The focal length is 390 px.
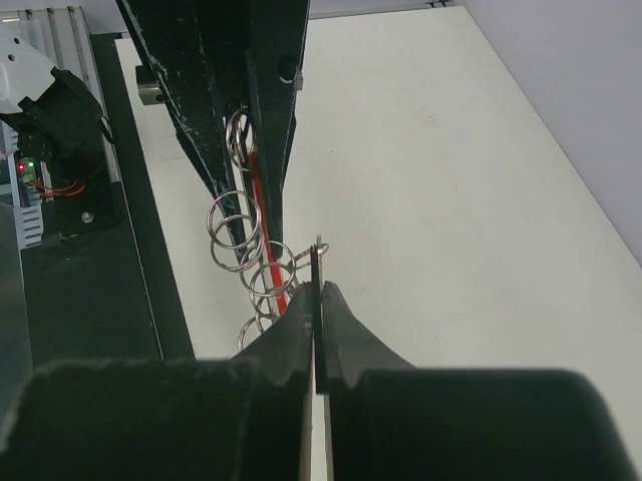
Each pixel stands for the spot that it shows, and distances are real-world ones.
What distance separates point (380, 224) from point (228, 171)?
0.440 meters

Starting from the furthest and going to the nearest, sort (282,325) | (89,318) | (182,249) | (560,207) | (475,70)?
(475,70) > (560,207) > (182,249) > (89,318) > (282,325)

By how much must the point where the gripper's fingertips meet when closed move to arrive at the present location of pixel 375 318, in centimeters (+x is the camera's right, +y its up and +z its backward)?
(7.3, -7.9, -37.2)

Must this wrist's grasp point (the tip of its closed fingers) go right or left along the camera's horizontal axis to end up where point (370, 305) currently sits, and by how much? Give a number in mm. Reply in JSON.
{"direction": "right", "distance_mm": 67}

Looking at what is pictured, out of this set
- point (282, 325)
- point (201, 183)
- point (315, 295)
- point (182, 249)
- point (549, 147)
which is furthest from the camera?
point (549, 147)

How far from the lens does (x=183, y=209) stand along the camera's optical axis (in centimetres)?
53.2

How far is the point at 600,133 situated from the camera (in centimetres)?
65.4

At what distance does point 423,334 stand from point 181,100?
1.512 ft

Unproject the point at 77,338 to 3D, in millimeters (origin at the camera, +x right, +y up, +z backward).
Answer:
(-277, -105, -440)

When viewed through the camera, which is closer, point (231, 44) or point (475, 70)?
point (231, 44)

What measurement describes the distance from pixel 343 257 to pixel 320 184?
0.119m

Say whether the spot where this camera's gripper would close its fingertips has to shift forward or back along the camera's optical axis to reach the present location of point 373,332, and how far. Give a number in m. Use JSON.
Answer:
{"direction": "forward", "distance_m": 0.364}

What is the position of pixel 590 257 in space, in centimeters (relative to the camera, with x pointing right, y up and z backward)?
(43.9, -1.9, -63.5)

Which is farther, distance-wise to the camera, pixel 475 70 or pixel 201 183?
pixel 475 70

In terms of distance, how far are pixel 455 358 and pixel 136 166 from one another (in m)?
0.511

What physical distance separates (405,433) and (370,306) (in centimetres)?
50.5

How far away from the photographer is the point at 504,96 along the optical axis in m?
0.751

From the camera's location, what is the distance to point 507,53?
77.9 cm

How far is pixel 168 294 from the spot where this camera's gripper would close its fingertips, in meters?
0.386

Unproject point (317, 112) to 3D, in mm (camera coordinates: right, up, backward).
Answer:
(-8, 220, -646)

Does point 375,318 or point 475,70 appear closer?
point 375,318

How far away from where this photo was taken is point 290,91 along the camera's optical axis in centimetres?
15.1

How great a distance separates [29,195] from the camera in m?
0.498

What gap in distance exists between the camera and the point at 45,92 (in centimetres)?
39.4

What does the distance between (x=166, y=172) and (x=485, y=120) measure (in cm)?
55.9

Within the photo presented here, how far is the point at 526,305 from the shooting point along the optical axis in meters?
0.574

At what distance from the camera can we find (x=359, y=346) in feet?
0.285
